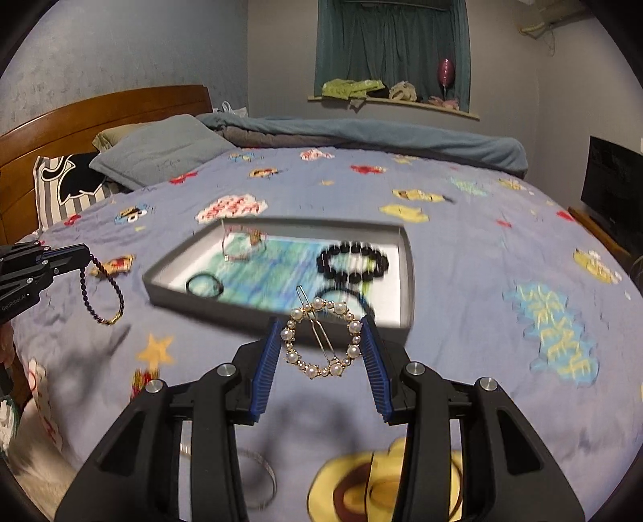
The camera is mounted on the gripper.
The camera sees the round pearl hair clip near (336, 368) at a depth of 11.4 cm.
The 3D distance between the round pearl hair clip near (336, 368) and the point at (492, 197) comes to 69.2 cm.
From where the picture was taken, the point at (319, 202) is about 51.0 cm away.
